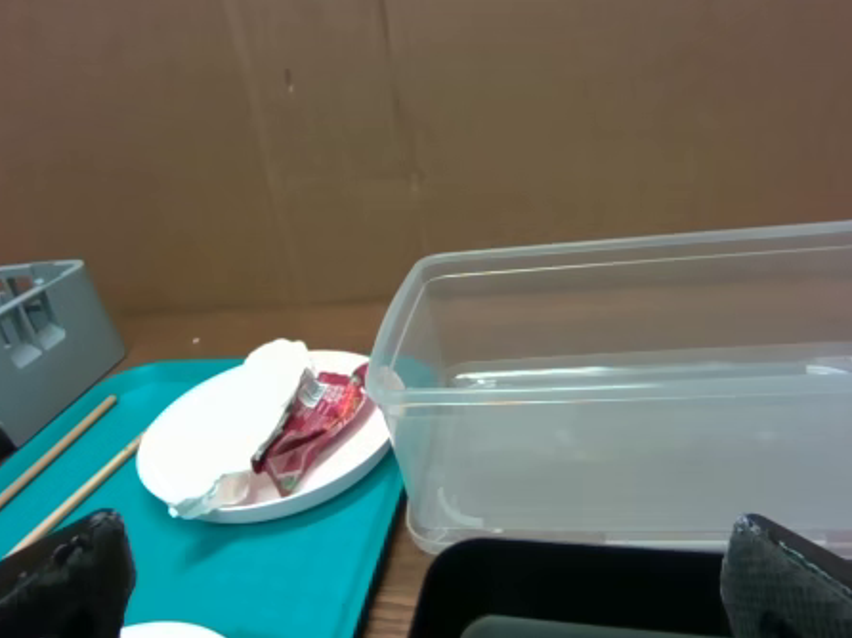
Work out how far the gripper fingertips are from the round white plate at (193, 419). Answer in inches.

around 15.7 inches

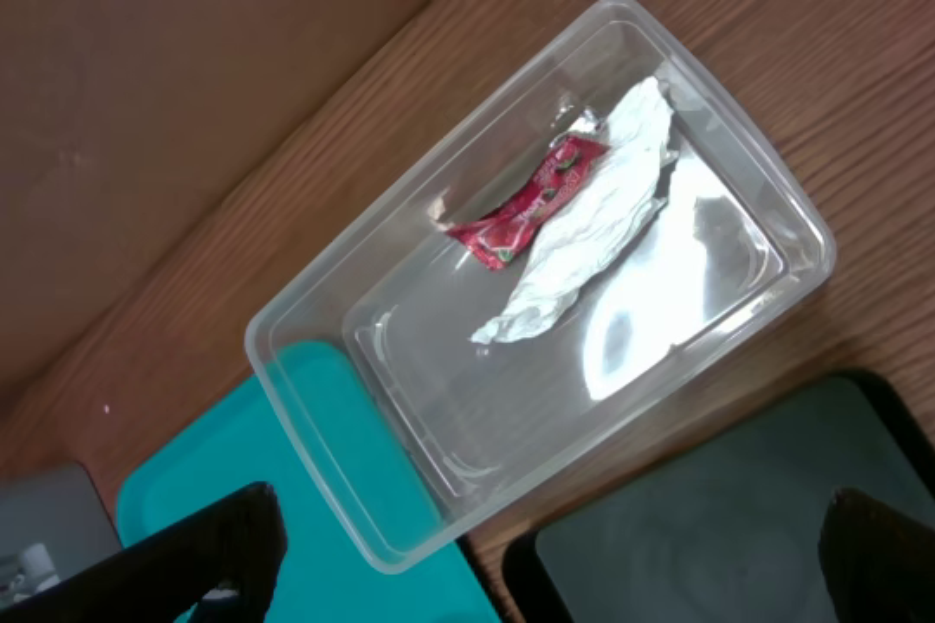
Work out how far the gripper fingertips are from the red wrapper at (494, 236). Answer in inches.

around 12.1 inches

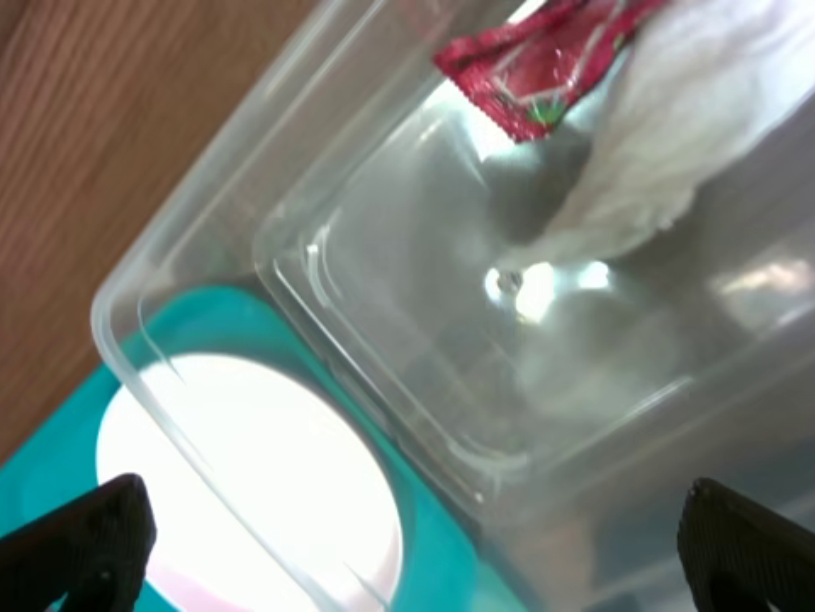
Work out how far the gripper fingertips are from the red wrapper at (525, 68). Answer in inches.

around 6.3 inches

